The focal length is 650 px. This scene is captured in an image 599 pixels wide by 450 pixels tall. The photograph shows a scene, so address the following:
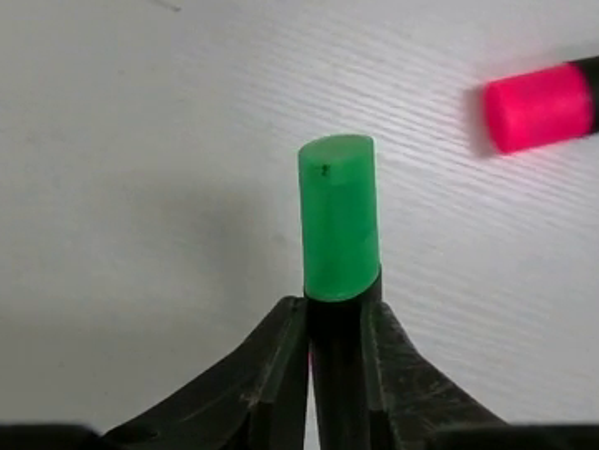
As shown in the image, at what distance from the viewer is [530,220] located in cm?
23.2

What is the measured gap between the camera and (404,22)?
225mm

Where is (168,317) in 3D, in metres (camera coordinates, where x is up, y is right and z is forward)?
(-0.030, -0.042, 0.215)

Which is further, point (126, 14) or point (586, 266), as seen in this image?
point (586, 266)

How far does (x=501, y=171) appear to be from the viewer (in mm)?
230

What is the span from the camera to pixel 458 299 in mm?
229

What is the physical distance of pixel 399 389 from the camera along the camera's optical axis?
9.0 cm

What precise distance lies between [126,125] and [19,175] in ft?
0.12

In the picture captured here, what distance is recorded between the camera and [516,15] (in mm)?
231

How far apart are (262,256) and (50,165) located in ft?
0.24

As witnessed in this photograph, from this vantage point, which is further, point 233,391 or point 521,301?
point 521,301

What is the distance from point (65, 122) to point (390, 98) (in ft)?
0.35

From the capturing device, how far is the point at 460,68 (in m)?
0.23

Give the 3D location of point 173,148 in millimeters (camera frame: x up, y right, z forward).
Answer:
(24, -40, 215)

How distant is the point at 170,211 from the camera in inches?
8.46

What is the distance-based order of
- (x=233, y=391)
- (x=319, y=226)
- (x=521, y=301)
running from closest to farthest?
(x=233, y=391) → (x=319, y=226) → (x=521, y=301)

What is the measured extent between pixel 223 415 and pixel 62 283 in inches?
5.66

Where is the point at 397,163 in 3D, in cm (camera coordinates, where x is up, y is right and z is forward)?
(2.1, 3.4, 22.5)

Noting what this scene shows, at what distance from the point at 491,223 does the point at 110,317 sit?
13.4 cm

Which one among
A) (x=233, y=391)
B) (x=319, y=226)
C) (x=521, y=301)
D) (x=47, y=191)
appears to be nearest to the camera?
(x=233, y=391)

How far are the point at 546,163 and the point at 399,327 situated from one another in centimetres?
13.8

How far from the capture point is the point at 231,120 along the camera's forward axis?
217mm
